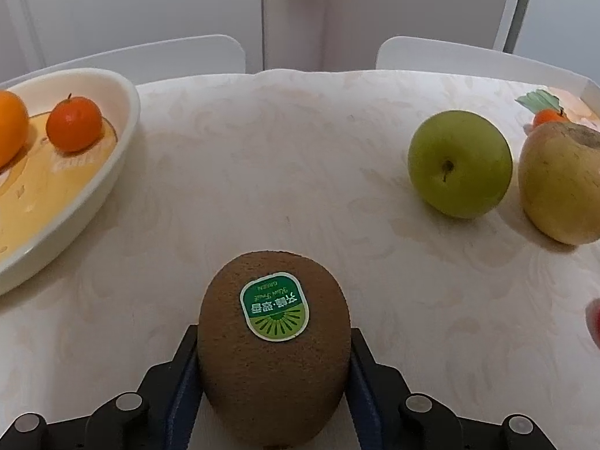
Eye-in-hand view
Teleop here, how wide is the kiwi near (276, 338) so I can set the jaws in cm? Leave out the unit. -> 4.4
